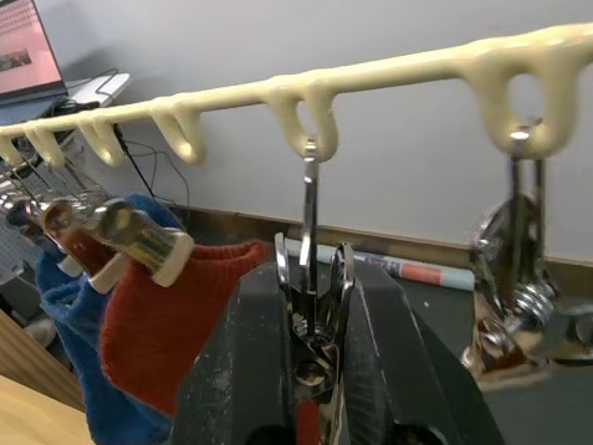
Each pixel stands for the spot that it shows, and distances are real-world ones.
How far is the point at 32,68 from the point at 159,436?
3.988 feet

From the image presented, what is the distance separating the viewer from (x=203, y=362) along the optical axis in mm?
71

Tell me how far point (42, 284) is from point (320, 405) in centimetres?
16.4

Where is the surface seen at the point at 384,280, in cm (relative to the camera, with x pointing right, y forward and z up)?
(1.5, 8.7, -1.0)

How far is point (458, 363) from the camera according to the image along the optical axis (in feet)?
0.233

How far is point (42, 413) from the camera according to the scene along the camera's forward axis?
1.341 feet

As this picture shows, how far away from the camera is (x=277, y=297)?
80 millimetres

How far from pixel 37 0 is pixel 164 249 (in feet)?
4.696

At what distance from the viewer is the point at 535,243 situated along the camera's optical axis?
103 mm

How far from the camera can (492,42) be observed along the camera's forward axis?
0.078 metres

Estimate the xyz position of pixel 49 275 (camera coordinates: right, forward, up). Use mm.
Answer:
(-112, 212, -24)

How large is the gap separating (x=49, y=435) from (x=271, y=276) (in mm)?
400

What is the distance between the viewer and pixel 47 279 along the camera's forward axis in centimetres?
21.2

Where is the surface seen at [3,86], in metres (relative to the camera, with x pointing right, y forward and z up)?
(-0.818, 1.285, 0.380)

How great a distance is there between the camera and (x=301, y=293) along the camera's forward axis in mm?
91

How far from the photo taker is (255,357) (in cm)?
6.8
